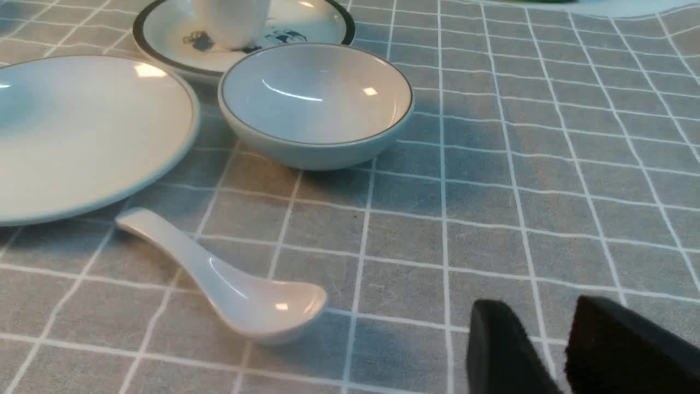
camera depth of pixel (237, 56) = 43.3 cm
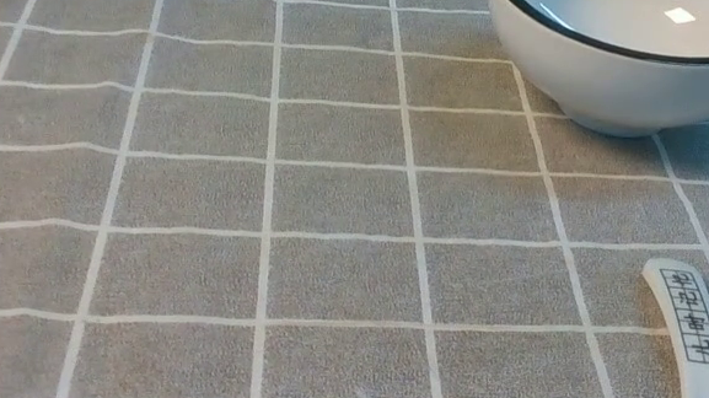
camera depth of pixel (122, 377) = 29.7 cm
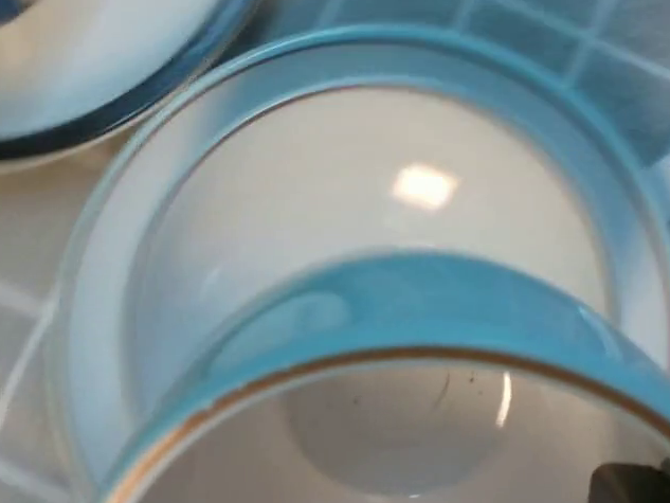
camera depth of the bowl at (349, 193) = 27.9 cm
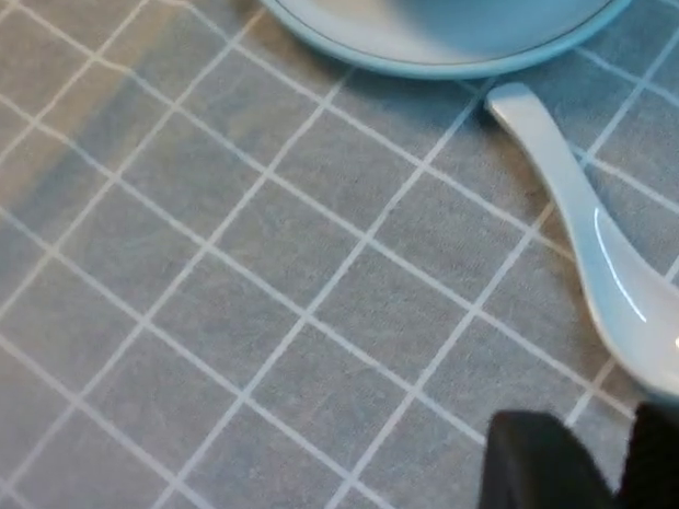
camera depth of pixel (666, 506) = 11.4 cm
